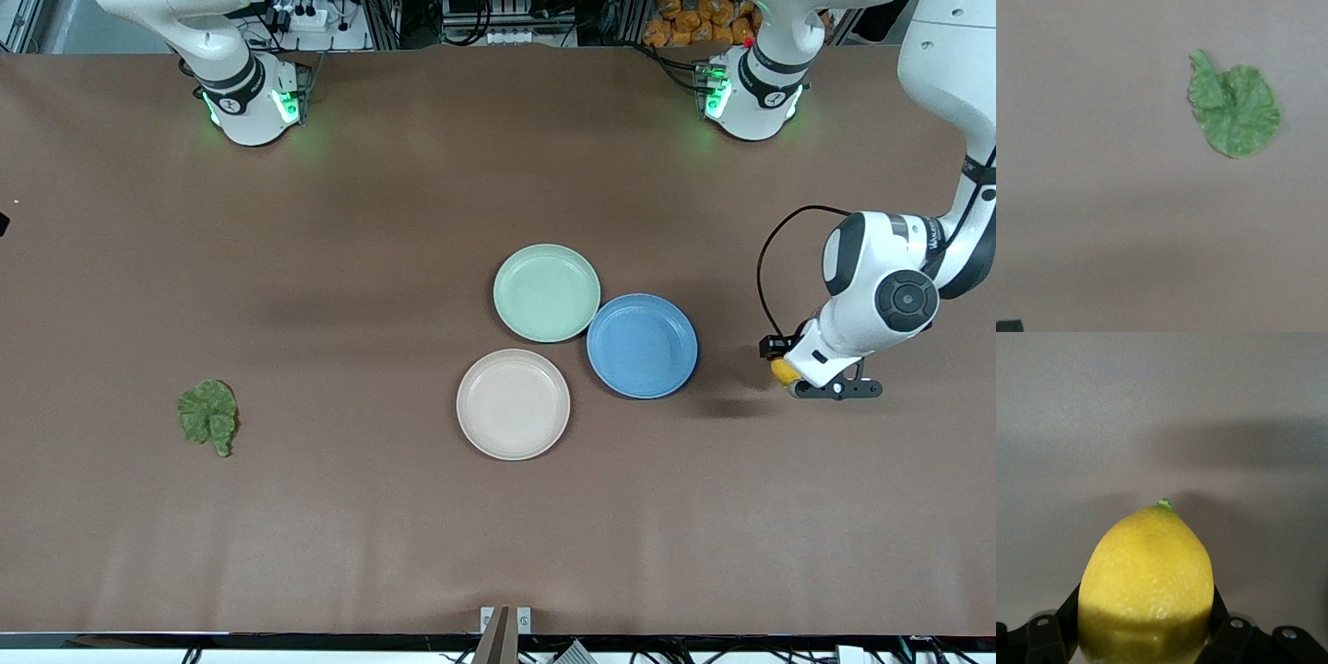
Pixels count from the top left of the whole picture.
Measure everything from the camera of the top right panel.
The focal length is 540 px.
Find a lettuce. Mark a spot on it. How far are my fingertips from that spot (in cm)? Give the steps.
Where the fingertips would meet: at (1184, 325), depth ≈ 16.4 cm
Lettuce: at (1236, 108), depth ≈ 69.0 cm
Ahead = object depth - fingertip depth = 69.0 - 16.4 = 52.6 cm
Right of the fingertips ≈ 3.2 cm
Down from the fingertips ≈ -8.7 cm
Total distance = √(ahead² + right² + down²) = √(52.6² + 3.2² + (-8.7)²) = 53.4 cm
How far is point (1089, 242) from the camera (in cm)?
70.5
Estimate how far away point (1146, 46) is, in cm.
69.4
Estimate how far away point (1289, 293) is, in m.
0.698
